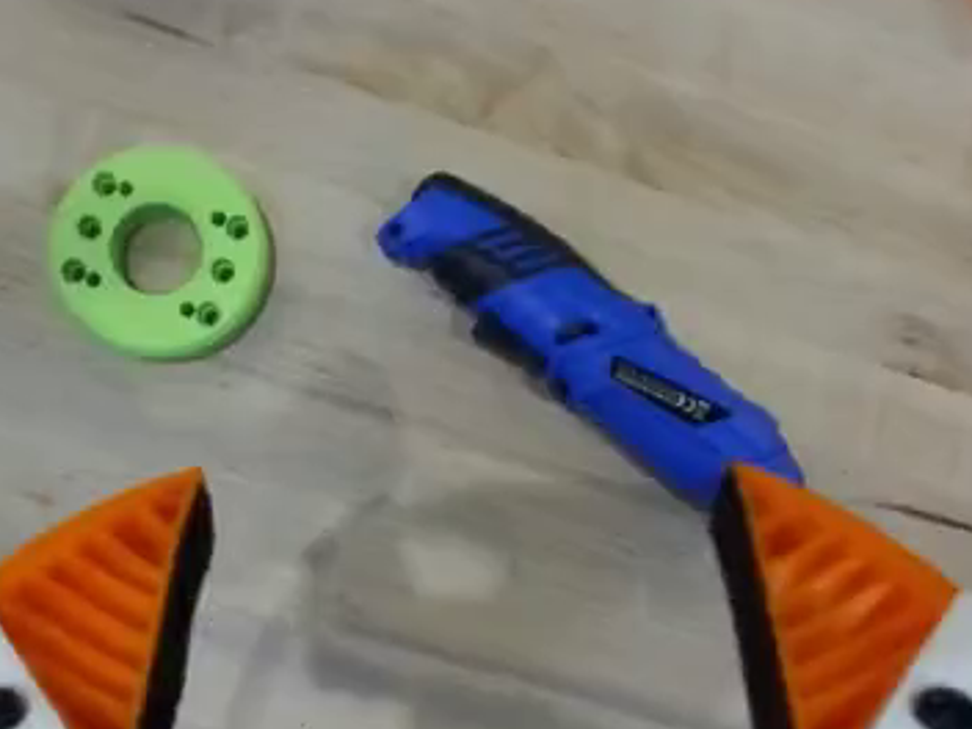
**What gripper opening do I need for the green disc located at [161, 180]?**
Around 9 centimeters across.

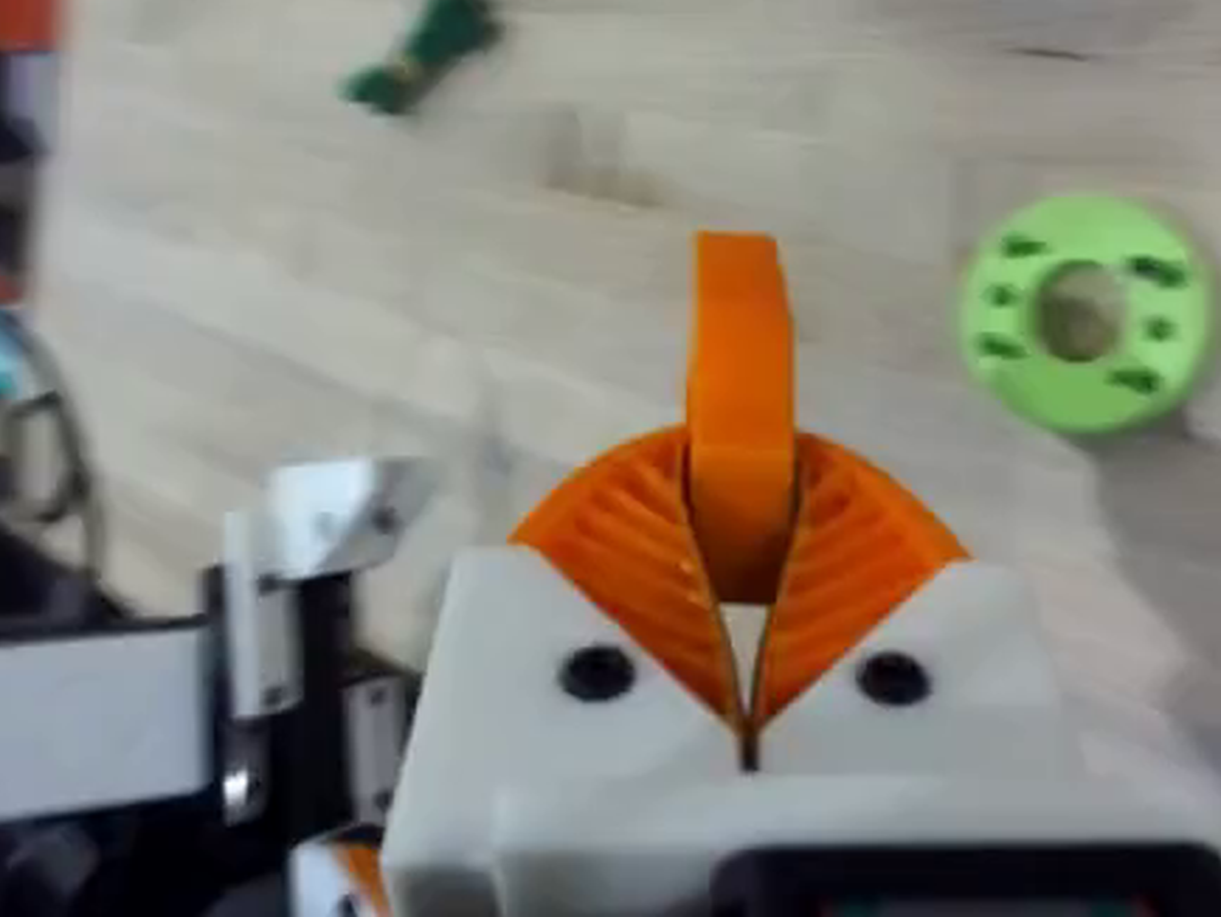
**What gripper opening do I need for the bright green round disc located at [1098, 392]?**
Around 9 centimeters across.

